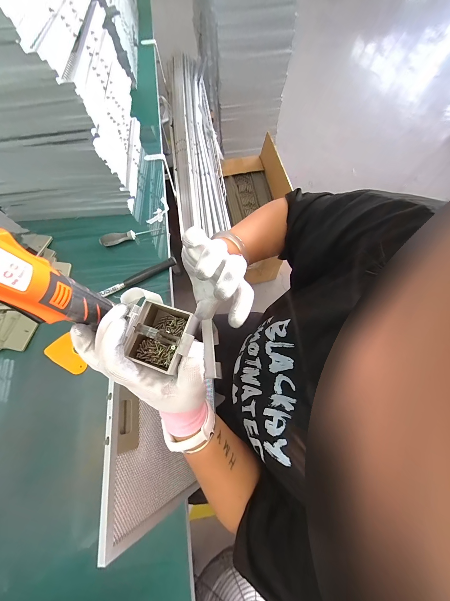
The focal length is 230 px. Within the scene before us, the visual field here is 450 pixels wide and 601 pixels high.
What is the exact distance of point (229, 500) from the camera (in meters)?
0.299

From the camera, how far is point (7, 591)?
0.683 m

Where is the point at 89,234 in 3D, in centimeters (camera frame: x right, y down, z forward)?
(-42.4, -20.6, 70.9)

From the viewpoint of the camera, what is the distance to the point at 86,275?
2.873ft

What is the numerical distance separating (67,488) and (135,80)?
5.074 ft

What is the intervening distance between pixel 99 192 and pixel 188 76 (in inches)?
38.11

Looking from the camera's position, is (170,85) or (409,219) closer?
(409,219)

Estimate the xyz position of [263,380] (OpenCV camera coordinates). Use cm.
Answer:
(5.9, 12.3, 34.9)

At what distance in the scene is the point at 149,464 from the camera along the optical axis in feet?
1.098

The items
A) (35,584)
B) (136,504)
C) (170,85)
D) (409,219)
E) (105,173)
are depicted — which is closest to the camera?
(409,219)

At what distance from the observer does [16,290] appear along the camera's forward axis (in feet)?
0.531

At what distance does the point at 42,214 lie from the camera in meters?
0.616

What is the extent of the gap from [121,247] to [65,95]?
0.440m

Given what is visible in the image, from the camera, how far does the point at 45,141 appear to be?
0.428 m

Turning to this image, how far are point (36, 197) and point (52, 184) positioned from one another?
68mm

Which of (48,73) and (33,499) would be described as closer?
(48,73)

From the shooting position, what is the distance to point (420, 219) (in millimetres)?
211

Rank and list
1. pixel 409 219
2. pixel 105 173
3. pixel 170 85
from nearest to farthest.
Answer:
pixel 409 219 → pixel 105 173 → pixel 170 85

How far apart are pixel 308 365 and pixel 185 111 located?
116.8 cm

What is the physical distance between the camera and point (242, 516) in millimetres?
302

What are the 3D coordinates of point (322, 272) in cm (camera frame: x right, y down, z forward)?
(13.9, -3.9, 32.3)

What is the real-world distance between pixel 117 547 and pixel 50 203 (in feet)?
2.323

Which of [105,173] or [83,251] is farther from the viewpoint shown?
[83,251]
